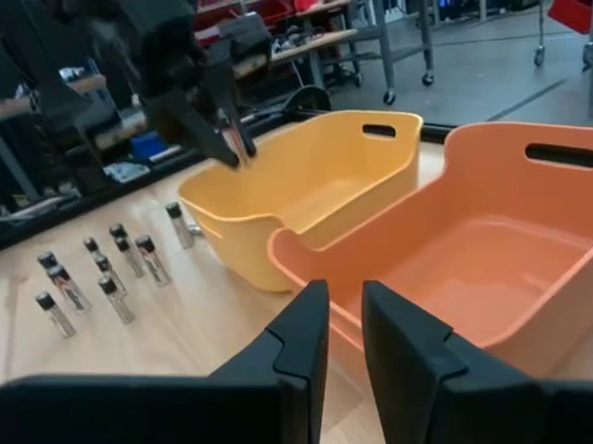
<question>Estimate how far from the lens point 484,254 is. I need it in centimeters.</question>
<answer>28.3 cm</answer>
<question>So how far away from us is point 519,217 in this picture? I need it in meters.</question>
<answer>0.294 m</answer>
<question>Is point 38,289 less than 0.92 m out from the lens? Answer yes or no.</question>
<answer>yes</answer>
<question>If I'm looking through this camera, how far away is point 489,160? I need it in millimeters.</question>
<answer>294 mm</answer>
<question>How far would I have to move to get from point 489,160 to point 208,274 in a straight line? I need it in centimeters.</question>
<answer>25.7 cm</answer>
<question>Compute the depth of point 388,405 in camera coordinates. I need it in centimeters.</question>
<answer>8.1 cm</answer>
